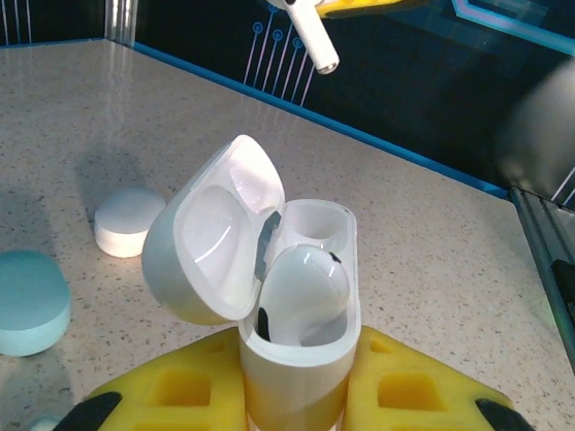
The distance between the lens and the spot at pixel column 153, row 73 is 23.6 inches.
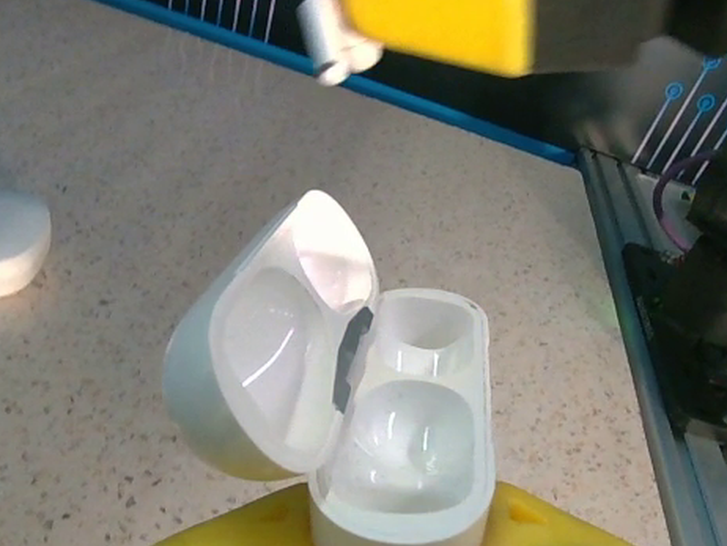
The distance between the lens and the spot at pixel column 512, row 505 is 3.0 inches.
